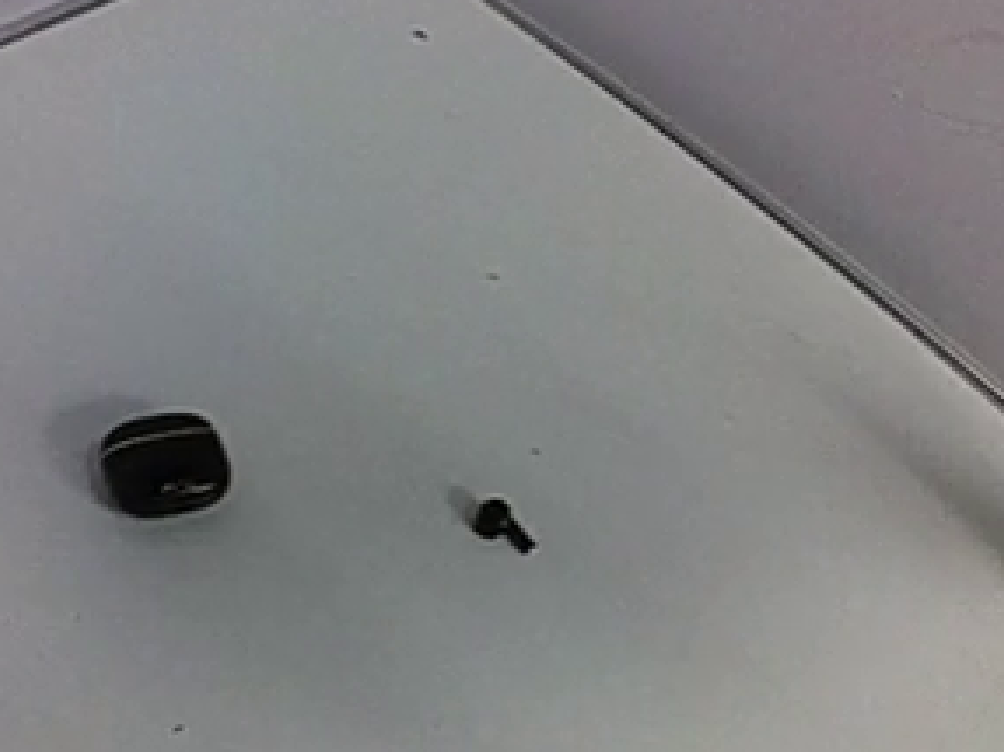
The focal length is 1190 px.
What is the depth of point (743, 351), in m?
0.706
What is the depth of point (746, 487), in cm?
63.4
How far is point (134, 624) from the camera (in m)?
0.461
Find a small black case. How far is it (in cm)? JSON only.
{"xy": [162, 466], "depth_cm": 48.8}
